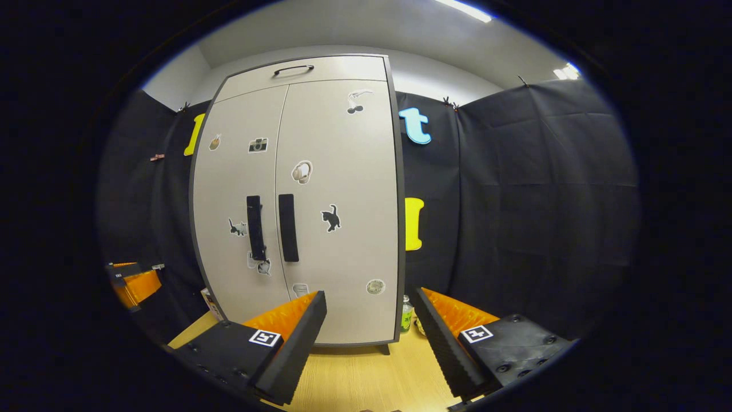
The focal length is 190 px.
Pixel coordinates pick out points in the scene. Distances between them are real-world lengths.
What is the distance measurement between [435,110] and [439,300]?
1229mm

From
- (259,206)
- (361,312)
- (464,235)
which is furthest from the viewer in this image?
(464,235)

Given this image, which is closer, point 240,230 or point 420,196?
point 240,230

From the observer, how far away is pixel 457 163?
965 millimetres

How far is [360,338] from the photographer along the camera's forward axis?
0.40 meters

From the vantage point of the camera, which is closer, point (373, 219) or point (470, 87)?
point (373, 219)

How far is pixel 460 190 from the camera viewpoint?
3.130ft

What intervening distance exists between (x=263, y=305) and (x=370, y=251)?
33.2cm

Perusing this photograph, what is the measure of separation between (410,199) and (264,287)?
804 millimetres

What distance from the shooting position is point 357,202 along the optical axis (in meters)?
0.37

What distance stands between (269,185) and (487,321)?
1.362ft

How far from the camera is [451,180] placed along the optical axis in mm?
972

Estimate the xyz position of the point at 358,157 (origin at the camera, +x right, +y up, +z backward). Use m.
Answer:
(-0.017, 0.125, -0.362)

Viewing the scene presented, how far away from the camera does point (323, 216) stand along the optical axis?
36.2cm

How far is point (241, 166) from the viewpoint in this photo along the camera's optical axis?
0.34 m

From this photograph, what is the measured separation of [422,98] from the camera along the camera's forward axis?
0.95 meters

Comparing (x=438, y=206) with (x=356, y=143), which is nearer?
(x=356, y=143)

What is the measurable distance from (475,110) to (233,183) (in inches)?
46.44

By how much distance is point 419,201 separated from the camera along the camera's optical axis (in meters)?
0.95

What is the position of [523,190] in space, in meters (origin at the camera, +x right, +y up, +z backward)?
(0.679, 0.100, -0.576)

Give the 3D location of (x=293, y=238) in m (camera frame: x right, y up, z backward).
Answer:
(-0.141, -0.062, -0.328)

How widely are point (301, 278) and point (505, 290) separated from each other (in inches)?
34.44

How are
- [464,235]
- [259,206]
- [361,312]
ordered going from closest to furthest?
[259,206] < [361,312] < [464,235]
